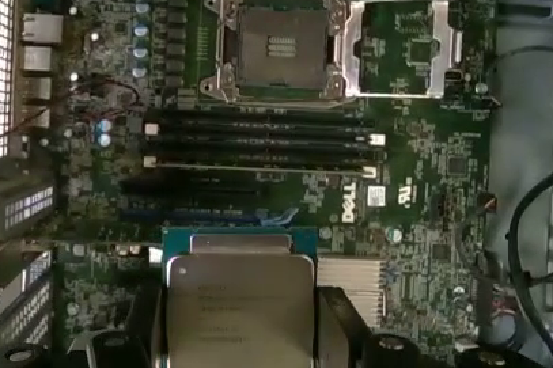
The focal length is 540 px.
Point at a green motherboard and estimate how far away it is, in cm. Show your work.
Pixel: (178, 131)
Endpoints: (51, 122), (488, 139)
Size in the image = √((488 - 51)² + (139 - 122)²) = 437 px
Physical size ≈ 28.8 cm
Depth = focal length · physical size / size in the image = 540 · 28.8 / 437 = 35.6 cm
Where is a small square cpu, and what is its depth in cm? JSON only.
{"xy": [239, 325], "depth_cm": 15.6}
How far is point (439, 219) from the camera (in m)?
0.356
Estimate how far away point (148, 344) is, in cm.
12.1
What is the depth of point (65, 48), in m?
0.347
